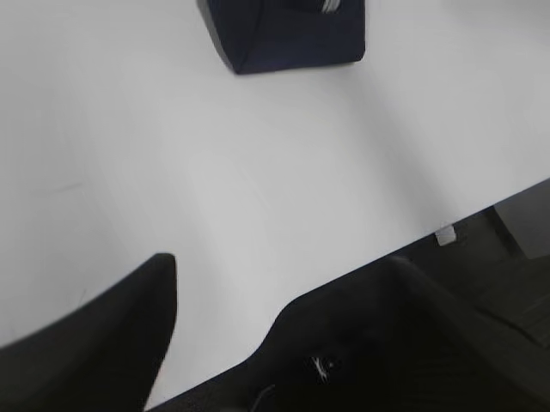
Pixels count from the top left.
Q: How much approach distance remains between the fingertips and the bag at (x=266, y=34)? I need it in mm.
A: 284
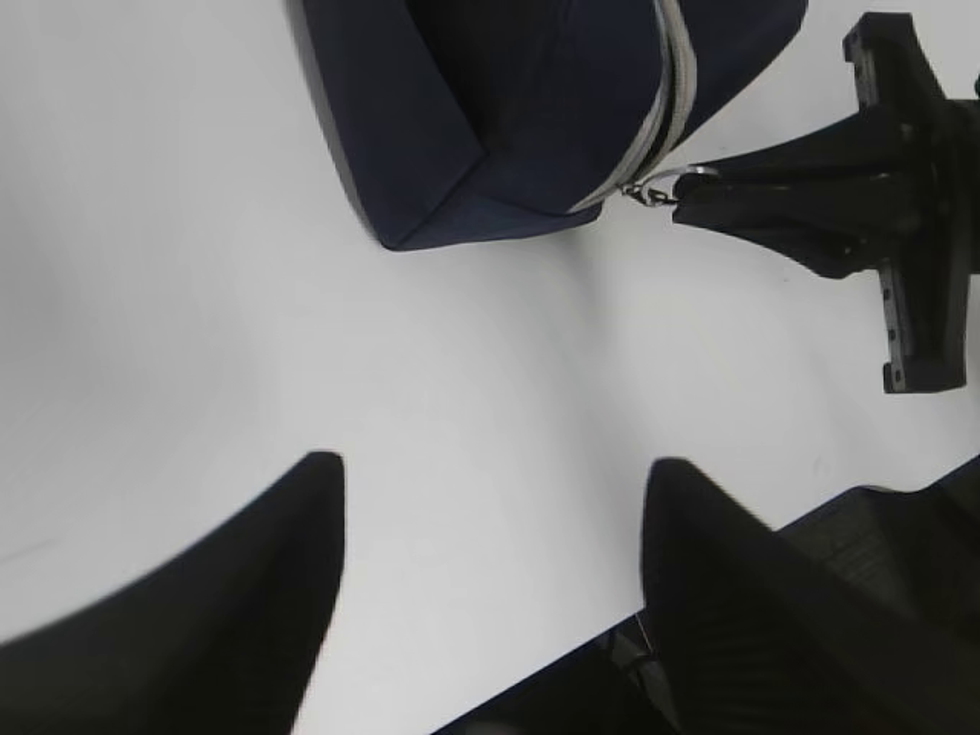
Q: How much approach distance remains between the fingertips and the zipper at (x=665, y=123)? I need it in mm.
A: 157
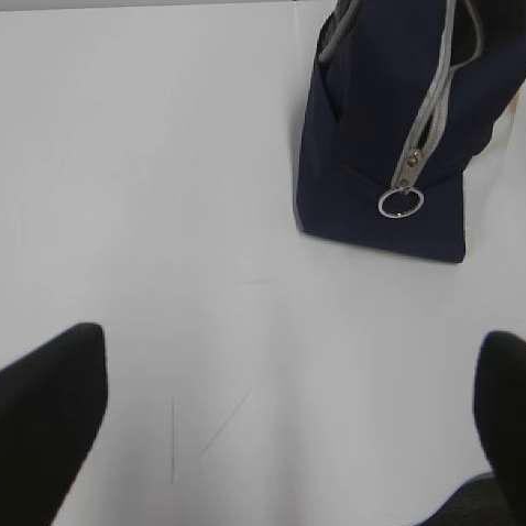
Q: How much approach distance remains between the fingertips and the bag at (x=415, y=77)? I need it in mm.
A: 247
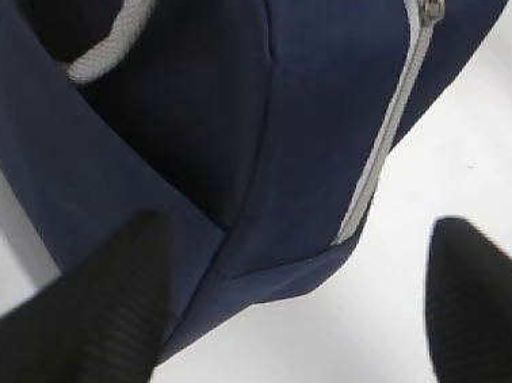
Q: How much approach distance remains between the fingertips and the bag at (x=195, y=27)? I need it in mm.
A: 91
